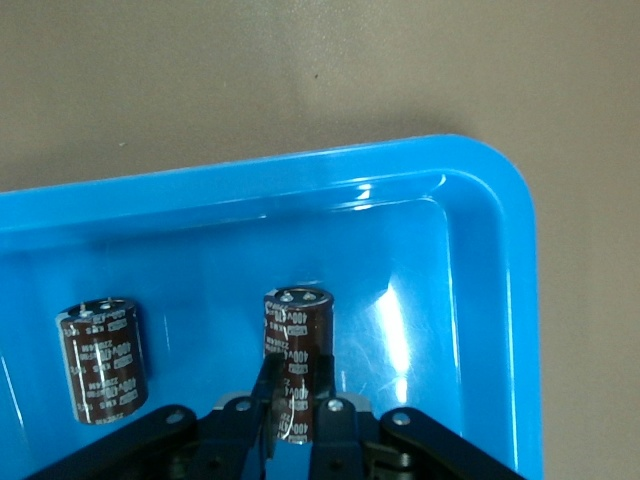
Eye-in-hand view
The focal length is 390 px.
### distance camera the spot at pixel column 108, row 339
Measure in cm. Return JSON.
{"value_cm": 15.9}

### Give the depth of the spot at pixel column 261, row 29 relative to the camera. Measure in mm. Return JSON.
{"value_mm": 163}

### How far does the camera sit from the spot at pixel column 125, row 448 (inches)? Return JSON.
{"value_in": 3.8}

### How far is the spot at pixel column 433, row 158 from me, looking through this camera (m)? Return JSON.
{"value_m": 0.143}

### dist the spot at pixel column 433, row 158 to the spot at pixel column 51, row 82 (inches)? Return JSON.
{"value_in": 6.4}

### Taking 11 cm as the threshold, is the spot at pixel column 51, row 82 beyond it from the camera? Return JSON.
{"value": true}

